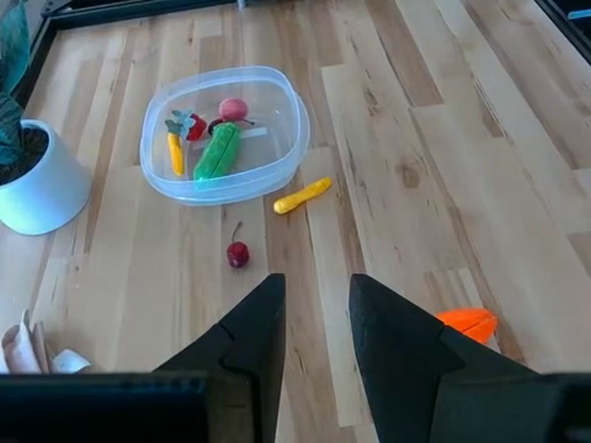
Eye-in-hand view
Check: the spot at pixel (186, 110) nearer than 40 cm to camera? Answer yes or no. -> no
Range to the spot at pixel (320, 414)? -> 29.7 cm
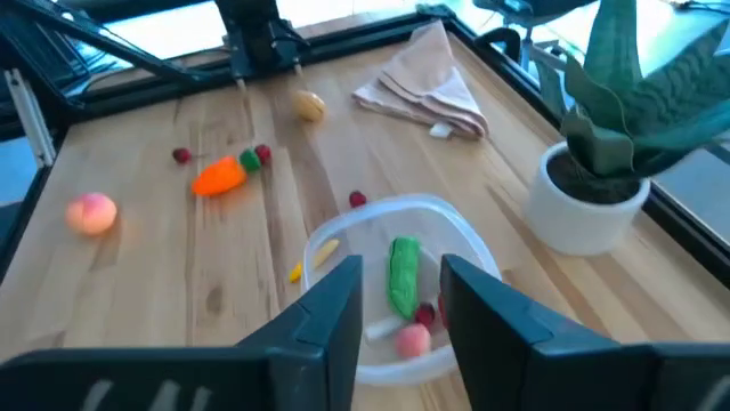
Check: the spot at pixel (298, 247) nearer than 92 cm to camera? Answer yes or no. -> yes
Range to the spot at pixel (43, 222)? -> 49.2 cm
